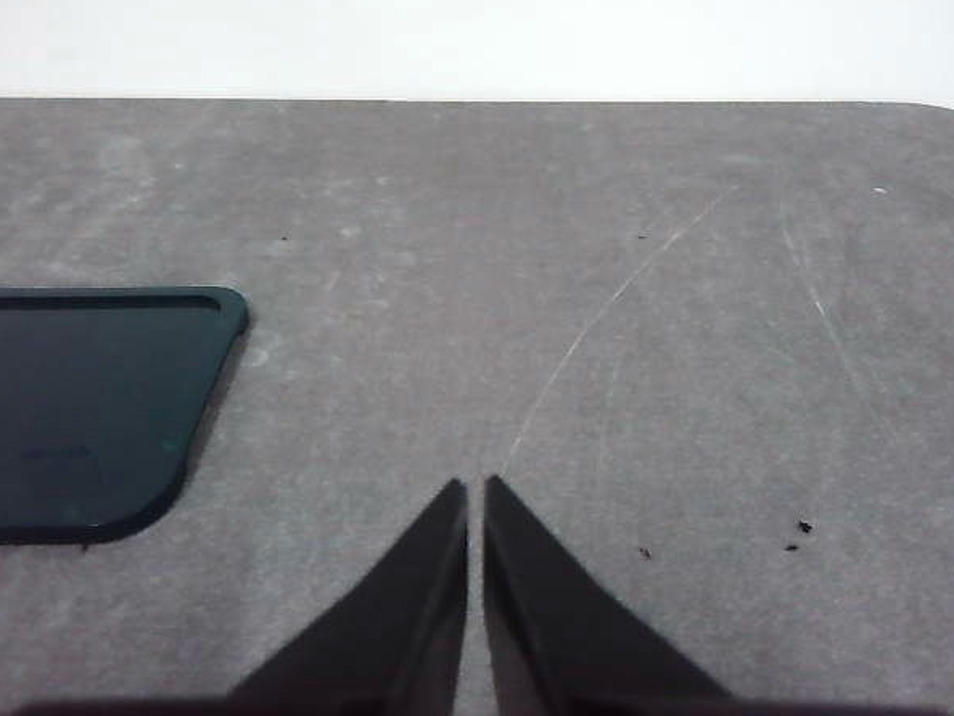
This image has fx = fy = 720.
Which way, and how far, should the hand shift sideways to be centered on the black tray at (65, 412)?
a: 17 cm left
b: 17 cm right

a

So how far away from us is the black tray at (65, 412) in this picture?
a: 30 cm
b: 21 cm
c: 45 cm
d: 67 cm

a

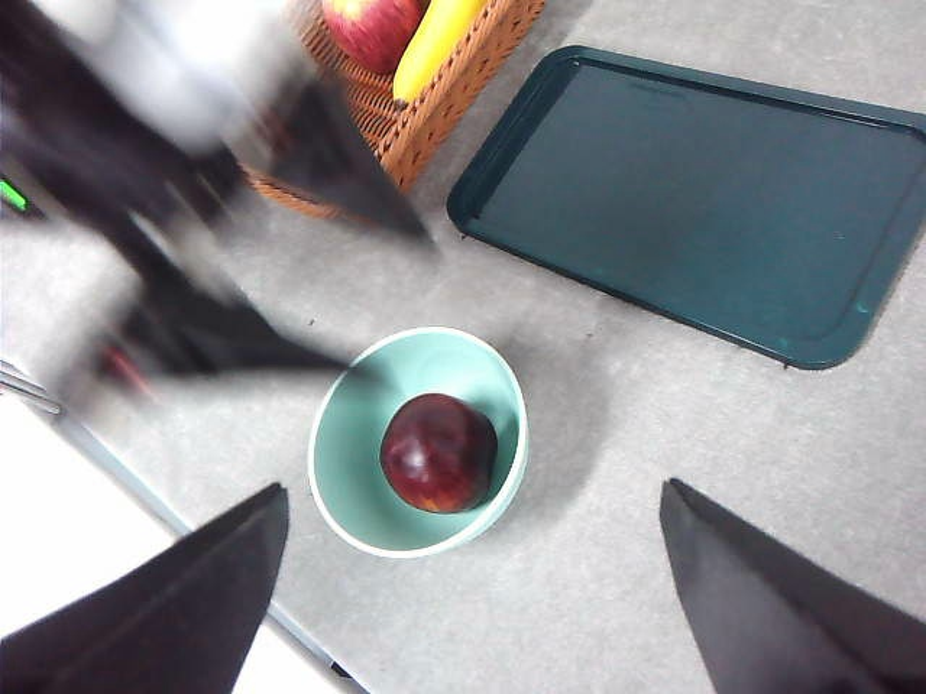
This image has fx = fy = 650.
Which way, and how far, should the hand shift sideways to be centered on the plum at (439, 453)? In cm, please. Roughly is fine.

2 cm left.

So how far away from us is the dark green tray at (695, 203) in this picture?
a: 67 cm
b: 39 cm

b

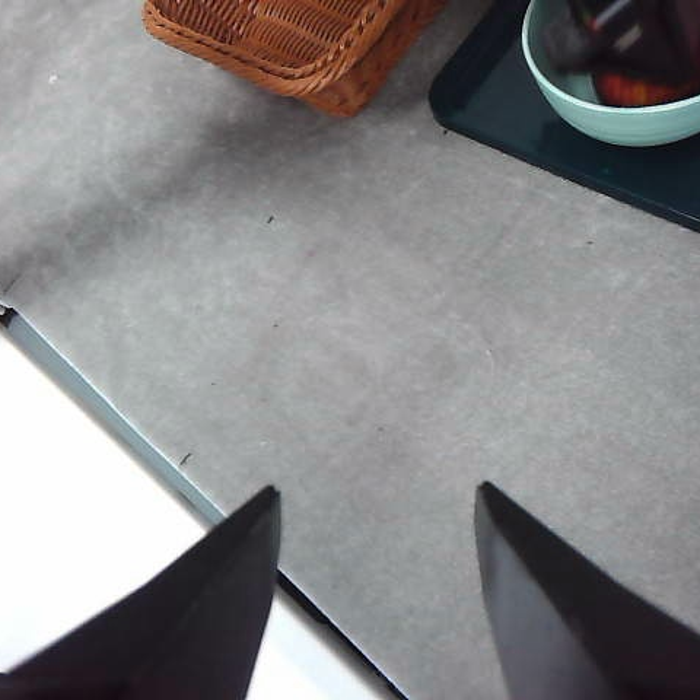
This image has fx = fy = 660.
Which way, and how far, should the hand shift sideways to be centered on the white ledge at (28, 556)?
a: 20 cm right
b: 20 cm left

b

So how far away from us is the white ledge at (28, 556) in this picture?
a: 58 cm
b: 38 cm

b

